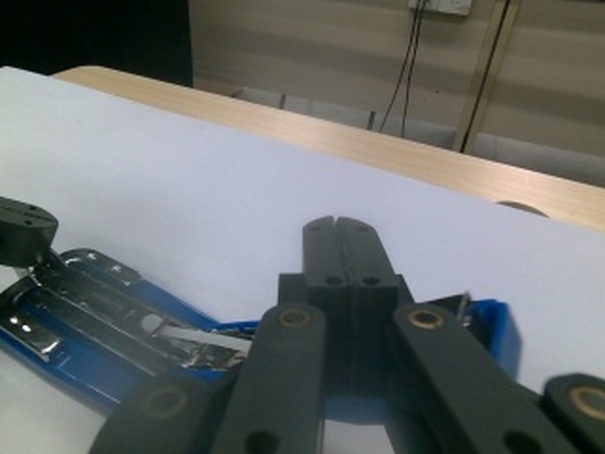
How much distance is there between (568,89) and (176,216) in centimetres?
130.9

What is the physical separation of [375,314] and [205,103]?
41.9cm

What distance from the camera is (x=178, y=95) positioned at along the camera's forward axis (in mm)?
462

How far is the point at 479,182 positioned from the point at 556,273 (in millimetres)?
129

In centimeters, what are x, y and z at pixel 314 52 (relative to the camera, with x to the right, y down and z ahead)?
(4.1, -58.8, 137.7)

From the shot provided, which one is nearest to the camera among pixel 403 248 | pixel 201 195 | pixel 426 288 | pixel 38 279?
pixel 38 279

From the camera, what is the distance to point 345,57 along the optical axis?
134.9 cm

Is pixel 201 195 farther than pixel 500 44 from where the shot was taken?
No

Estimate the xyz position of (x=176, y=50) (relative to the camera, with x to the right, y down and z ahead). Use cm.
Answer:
(-35.7, -50.3, 116.0)

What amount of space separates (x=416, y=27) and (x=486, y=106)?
33.0 cm

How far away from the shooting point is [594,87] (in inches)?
45.32

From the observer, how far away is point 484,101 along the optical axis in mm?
1280

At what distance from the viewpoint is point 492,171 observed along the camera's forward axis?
35.5 cm

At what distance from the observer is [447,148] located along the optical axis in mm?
1413

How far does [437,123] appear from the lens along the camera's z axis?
1.382m

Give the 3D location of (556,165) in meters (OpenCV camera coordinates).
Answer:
(0.787, -0.190, 1.269)

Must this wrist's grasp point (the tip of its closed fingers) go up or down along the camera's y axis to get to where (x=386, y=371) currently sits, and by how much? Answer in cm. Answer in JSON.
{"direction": "down", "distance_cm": 2.0}

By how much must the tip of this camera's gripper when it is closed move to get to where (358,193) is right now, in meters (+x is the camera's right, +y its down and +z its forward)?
(0.030, -0.029, 0.169)

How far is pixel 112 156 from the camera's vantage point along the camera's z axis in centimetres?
31.2

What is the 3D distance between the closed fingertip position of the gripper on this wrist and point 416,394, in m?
0.058

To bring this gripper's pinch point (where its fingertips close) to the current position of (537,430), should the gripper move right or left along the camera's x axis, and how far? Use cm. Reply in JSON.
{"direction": "right", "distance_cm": 1.7}

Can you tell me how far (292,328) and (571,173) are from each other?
144.2cm

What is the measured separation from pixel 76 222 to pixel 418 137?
133.7cm

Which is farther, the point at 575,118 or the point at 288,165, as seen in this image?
the point at 575,118

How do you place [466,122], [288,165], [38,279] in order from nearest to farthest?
[38,279] → [288,165] → [466,122]

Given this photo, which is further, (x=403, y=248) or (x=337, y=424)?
(x=403, y=248)

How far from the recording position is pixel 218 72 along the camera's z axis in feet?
5.152
